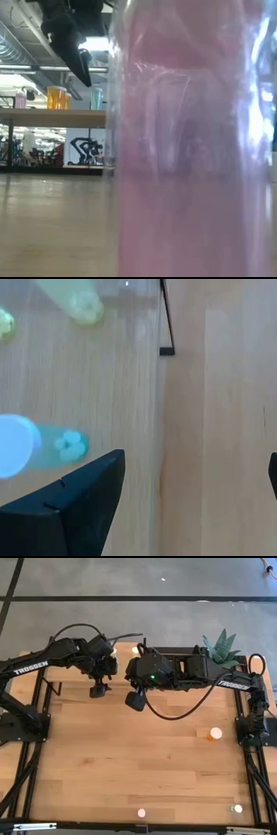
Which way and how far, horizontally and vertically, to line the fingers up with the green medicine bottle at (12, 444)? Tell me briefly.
Jog 83 mm to the left and 7 mm up.
